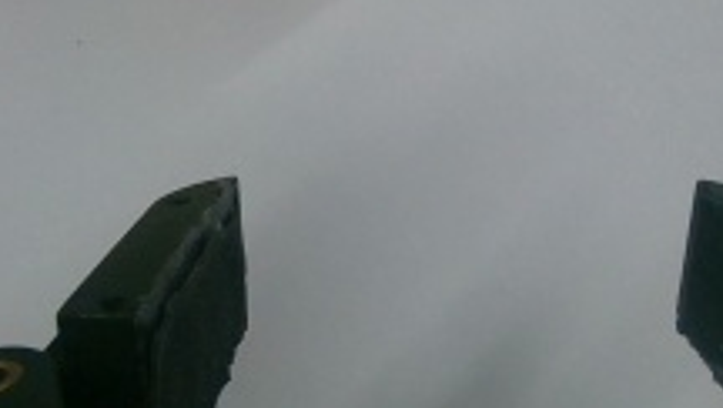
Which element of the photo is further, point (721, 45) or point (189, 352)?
point (721, 45)

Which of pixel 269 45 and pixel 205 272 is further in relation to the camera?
pixel 269 45

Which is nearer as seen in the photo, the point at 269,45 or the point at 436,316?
the point at 436,316

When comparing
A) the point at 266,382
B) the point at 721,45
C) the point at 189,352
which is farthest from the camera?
the point at 721,45

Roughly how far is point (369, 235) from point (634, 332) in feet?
0.228

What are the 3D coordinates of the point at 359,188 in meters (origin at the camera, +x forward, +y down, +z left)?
(0.195, -0.004, 0.000)

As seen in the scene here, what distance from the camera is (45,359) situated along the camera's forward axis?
0.235 feet

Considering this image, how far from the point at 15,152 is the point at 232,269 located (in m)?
0.136

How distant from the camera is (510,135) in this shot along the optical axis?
0.203 m

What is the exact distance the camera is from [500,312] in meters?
0.177

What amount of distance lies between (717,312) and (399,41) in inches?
5.91

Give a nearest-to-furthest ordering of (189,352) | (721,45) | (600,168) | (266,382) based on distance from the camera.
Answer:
(189,352) < (266,382) < (600,168) < (721,45)

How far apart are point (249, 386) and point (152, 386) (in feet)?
0.332

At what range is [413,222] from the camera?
0.623 feet

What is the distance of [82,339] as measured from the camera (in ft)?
0.232

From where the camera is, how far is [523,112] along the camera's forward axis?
8.15 inches

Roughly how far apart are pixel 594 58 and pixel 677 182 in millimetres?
47

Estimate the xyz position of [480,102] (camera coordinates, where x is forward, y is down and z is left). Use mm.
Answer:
(209, -30, -35)

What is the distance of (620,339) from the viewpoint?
17.3 centimetres

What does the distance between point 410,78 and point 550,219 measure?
0.059 meters

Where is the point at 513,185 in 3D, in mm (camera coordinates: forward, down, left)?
(195, -5, -41)

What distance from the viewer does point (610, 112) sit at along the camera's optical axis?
0.677 feet

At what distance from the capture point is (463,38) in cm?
22.1
